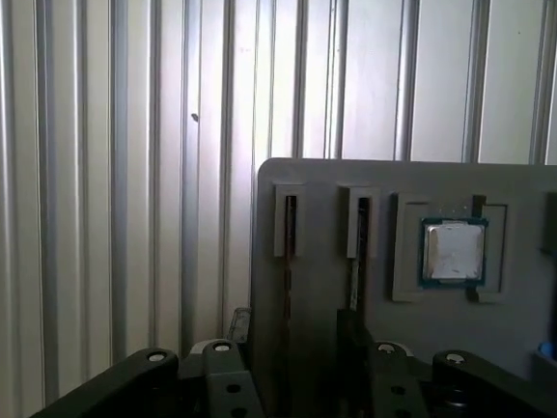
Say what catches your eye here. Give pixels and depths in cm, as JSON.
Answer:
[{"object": "grey parts tray", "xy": [325, 182], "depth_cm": 20.7}, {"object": "ram", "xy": [287, 270], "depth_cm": 20.8}, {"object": "small square silver chip", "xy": [453, 251], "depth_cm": 20.1}]

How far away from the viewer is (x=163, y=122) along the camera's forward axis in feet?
0.685

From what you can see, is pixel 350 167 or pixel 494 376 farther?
pixel 350 167

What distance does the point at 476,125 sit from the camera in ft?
0.710

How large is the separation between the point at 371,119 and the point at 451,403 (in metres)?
0.151

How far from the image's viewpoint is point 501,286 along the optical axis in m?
0.206

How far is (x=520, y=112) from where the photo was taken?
8.54 inches

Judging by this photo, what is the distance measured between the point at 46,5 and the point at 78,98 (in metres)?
0.052

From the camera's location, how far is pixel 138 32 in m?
0.205

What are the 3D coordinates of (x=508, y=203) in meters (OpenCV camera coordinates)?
(0.121, -0.003, 0.202)

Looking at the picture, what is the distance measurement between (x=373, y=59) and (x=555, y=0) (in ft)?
0.348

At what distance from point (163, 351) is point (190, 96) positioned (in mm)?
146

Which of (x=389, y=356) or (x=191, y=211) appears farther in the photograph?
(x=191, y=211)

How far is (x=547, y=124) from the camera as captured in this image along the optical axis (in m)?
0.219

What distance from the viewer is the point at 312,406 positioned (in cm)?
21.7

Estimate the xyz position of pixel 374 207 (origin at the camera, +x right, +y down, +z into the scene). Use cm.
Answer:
(4.6, -0.1, 18.5)

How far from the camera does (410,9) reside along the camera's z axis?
21.1 cm
